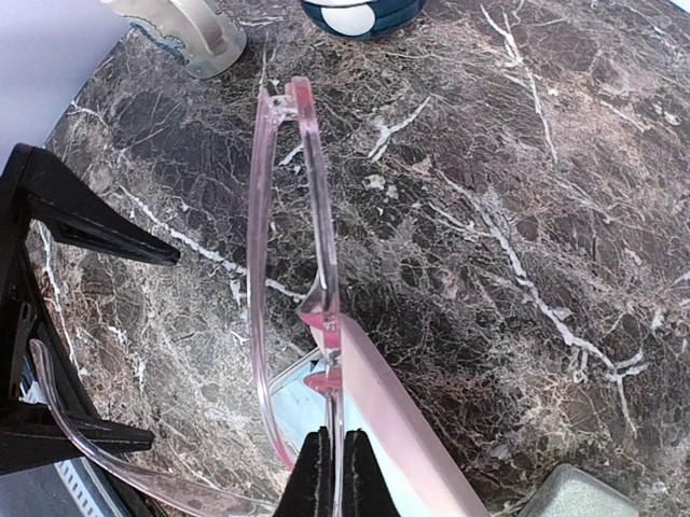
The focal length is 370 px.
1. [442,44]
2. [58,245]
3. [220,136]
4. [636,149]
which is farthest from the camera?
[58,245]

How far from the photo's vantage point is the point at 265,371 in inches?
9.79

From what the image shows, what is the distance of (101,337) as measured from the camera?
31.0cm

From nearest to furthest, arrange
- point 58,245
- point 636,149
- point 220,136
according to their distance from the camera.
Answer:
1. point 636,149
2. point 220,136
3. point 58,245

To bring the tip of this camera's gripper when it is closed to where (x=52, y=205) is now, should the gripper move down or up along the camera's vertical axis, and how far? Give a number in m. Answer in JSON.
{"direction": "up", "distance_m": 0.073}

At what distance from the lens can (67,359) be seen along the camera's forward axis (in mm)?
322

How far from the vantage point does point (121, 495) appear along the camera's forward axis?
0.880 feet

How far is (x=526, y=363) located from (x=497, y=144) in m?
0.151

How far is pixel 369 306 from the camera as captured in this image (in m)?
0.242

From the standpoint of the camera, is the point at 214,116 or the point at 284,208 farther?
the point at 214,116

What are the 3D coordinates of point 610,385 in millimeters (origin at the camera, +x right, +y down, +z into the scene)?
(177, 81, 182)

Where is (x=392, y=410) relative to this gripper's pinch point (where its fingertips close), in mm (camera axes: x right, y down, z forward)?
(24, 12, 52)

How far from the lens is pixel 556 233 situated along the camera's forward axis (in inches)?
8.43

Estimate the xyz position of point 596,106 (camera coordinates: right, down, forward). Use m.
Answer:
(0.202, -0.118, 0.219)

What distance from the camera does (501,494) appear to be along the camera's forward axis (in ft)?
0.617

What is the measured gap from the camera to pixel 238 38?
31.9 cm

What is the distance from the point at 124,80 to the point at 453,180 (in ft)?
1.420

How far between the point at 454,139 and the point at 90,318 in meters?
0.376

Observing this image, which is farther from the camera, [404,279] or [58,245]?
[58,245]

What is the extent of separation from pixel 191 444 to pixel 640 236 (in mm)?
371

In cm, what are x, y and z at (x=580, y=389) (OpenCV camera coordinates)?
(15.5, 8.2, 18.9)

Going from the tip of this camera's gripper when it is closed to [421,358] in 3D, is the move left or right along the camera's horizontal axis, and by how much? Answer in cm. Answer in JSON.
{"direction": "right", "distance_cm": 5.4}

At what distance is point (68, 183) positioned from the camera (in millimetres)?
118

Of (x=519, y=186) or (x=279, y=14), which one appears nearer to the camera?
(x=519, y=186)

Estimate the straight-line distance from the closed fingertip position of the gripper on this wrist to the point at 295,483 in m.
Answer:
0.028

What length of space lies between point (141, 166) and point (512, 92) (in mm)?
352

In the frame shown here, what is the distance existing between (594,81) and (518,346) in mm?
219
